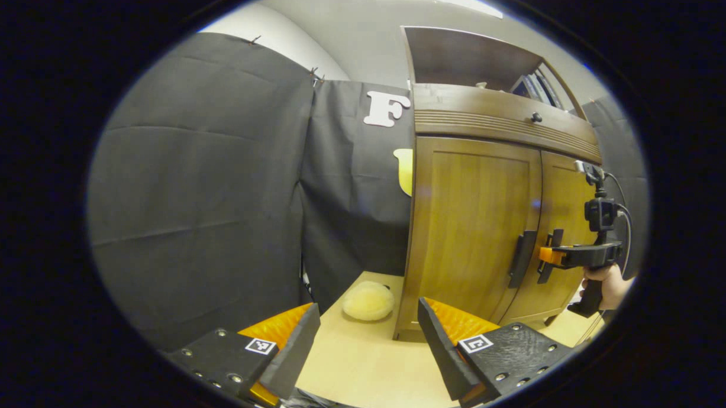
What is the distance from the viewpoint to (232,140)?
633mm

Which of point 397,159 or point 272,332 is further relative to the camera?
point 397,159

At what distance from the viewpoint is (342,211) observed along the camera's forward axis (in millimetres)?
1013

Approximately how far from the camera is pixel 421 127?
331mm

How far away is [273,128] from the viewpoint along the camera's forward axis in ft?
2.689

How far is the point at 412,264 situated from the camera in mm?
361

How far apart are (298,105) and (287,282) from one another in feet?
3.780

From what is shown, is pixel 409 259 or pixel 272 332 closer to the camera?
pixel 272 332

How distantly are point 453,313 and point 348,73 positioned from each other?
10.331 feet

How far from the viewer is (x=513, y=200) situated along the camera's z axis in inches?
11.43

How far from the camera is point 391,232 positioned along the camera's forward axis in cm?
98.0

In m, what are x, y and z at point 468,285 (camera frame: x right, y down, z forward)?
(0.229, 0.198, 0.327)

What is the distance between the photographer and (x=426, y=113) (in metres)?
0.328

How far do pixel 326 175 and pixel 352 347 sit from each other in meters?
0.908

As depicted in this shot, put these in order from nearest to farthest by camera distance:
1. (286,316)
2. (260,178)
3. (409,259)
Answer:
1. (286,316)
2. (409,259)
3. (260,178)

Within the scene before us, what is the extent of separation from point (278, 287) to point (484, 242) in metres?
0.918

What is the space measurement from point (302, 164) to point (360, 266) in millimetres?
744

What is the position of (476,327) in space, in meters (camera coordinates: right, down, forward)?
(0.075, 0.092, 0.082)

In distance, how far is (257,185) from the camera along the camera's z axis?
29.90 inches

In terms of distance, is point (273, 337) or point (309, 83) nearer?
point (273, 337)

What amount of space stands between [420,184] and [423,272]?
8.07 inches

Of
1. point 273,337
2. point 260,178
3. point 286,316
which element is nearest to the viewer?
point 273,337

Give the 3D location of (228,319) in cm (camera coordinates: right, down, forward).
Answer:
(-60.3, 57.2, 52.1)
